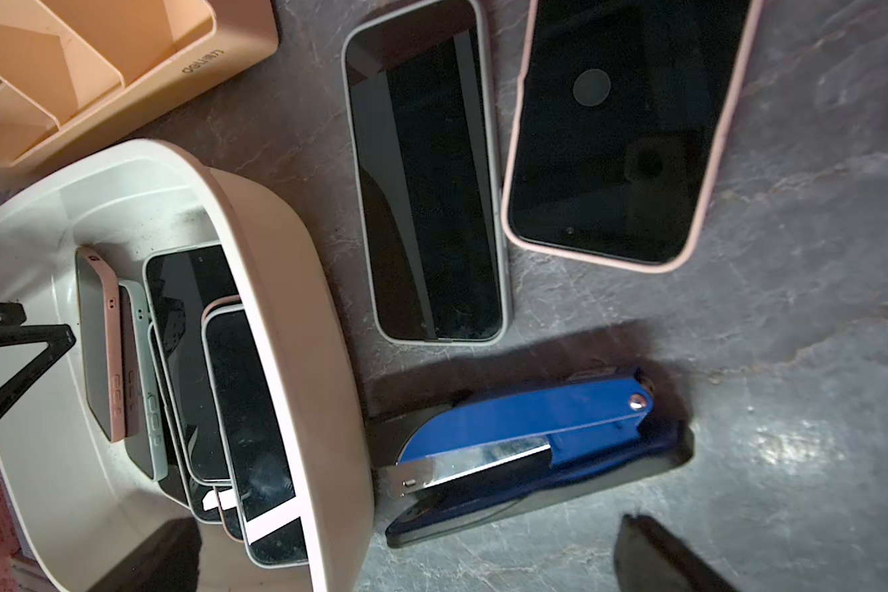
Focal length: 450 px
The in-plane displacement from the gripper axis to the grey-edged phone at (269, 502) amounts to 8.3 cm left and 14.4 cm down.
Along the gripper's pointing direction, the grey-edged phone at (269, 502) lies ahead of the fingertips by 12.9 cm.
